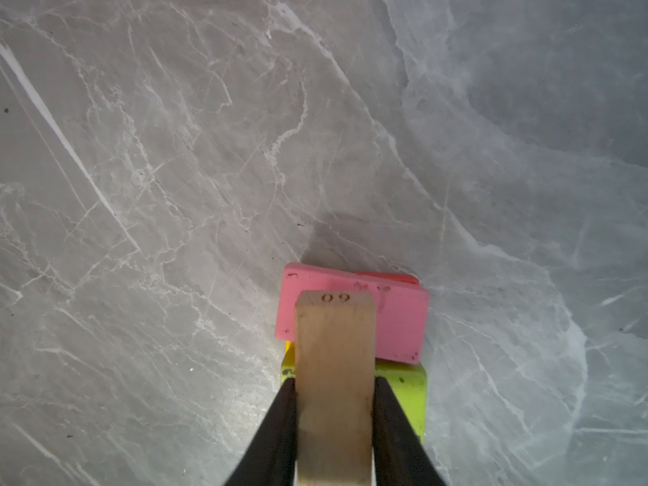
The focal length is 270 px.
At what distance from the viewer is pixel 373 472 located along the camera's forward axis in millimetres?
108

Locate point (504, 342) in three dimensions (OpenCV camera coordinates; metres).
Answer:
(0.093, 0.047, 0.137)

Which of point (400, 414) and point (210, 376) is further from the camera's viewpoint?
point (210, 376)

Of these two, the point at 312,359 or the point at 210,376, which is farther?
the point at 210,376

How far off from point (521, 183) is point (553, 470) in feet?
0.456

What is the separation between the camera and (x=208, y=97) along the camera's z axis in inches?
5.57

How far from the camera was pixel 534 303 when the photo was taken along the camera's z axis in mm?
135

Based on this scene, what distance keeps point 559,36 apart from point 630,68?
3.8 cm

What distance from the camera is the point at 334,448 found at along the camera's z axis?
3.29 inches

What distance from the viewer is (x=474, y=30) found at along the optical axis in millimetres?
130

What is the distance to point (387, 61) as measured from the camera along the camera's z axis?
0.134 metres

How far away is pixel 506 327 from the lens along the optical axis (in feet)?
0.448

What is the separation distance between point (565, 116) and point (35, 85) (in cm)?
27.3

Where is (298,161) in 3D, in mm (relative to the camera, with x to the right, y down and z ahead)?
(-13, -39, 140)

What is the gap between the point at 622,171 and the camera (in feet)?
0.421

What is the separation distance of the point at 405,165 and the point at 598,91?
101 millimetres

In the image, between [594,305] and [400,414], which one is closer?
[400,414]

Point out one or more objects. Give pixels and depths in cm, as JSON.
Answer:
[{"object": "tan block", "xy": [334, 336], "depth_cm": 8.4}]
